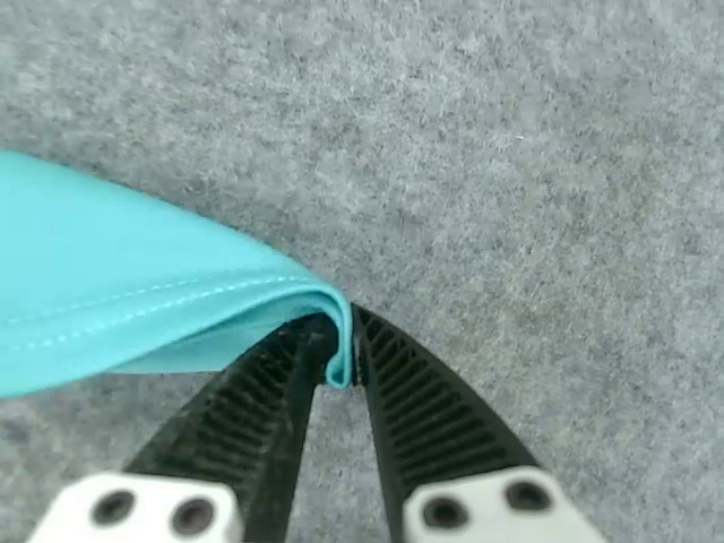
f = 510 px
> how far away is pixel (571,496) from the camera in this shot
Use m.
Approximately 0.178 m
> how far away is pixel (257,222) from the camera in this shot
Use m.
Approximately 0.151 m
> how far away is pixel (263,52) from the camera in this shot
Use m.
Approximately 0.150 m
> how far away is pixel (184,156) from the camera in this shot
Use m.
Approximately 0.146 m
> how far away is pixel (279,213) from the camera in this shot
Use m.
Approximately 0.152 m
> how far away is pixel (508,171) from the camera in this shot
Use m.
Approximately 0.168 m
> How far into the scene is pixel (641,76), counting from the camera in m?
Approximately 0.177 m
